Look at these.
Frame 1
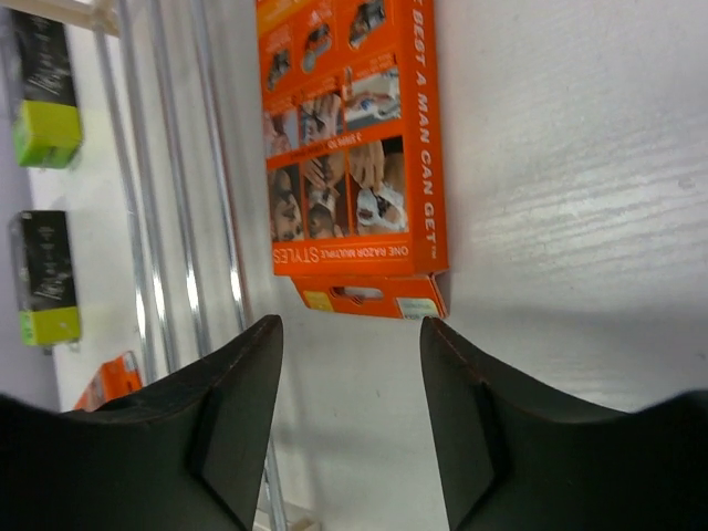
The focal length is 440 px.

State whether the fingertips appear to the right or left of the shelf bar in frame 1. Right
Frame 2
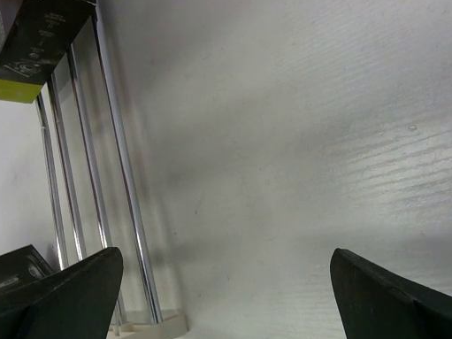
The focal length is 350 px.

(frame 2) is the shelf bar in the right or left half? Left
